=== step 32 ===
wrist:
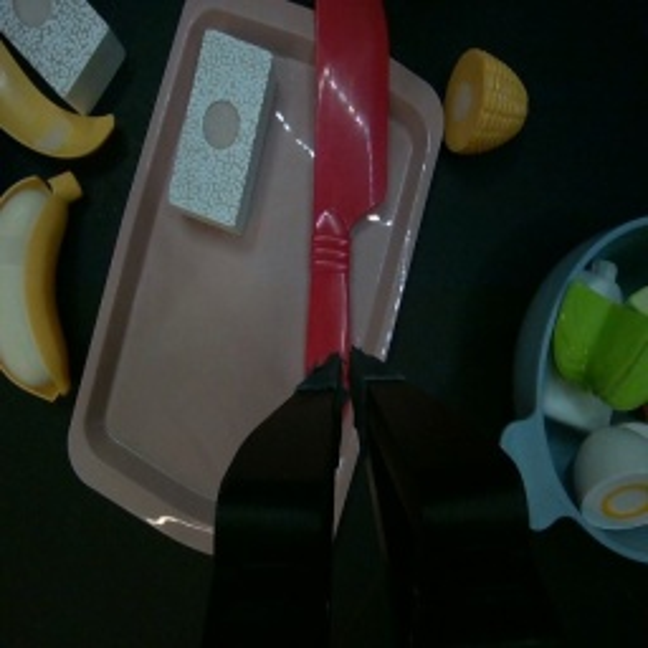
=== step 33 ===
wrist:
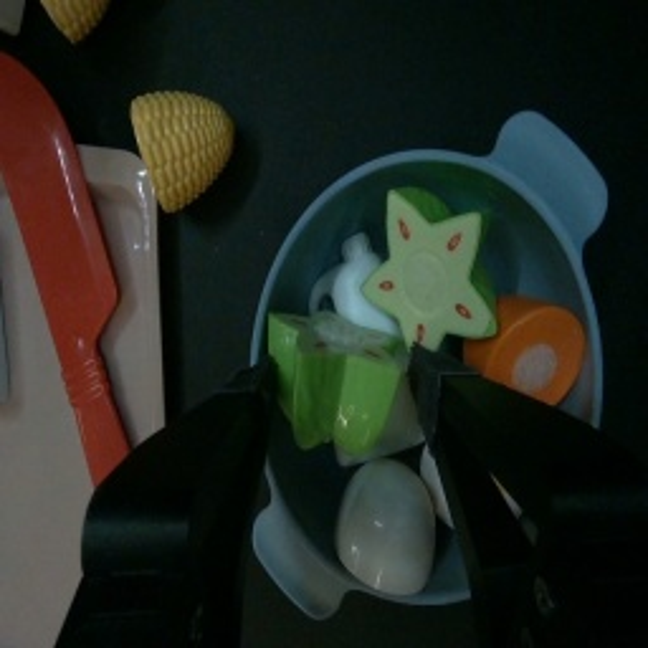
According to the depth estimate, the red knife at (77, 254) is 0.19m from the camera.
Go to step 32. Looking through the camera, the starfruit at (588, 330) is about 0.17m away.
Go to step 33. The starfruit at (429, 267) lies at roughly 0.14m from the camera.
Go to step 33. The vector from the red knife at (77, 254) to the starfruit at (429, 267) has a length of 0.16m.
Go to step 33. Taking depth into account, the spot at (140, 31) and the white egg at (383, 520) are 0.20m apart.
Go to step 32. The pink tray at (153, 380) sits 0.22m from the camera.
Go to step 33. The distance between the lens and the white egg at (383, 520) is 0.14m.
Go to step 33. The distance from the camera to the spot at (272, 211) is 0.19m.
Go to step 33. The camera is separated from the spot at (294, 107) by 0.18m.
